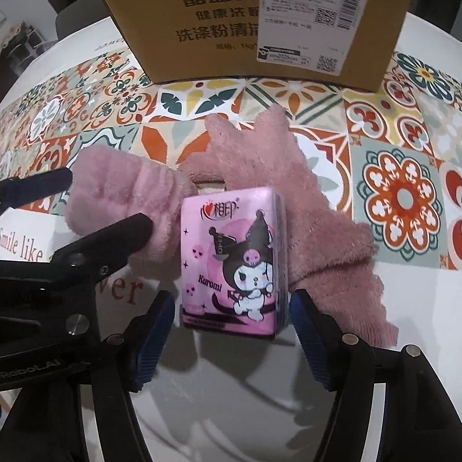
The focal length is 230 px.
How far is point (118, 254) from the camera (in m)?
0.09
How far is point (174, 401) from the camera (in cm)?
12.5
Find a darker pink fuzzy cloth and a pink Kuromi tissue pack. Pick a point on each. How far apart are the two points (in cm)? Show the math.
Darker pink fuzzy cloth: at (331, 251), depth ≈ 11.4 cm
Pink Kuromi tissue pack: at (233, 237), depth ≈ 10.4 cm
Difference across the image ≈ 5.2 cm
Depth difference = 11.4 − 10.4 = 1.0 cm
Distance = √(difference across the image² + depth difference²) = √(5.2² + 1.0²) = 5.3 cm
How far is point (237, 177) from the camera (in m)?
0.13
